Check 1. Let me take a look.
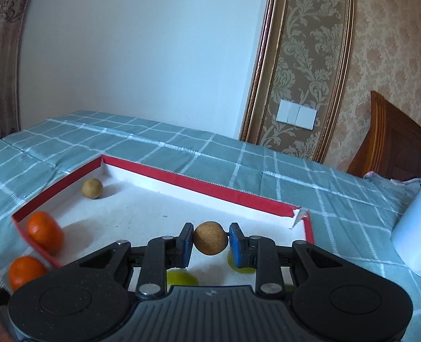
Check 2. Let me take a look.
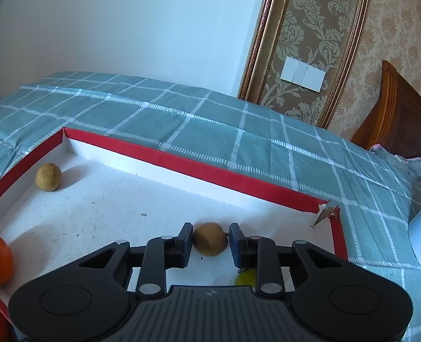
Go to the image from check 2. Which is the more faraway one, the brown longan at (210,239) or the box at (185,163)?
the box
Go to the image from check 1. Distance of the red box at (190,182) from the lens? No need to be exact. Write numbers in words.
twenty-eight centimetres
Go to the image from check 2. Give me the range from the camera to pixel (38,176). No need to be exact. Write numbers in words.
fifteen centimetres
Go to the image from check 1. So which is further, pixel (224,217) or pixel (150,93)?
pixel (150,93)
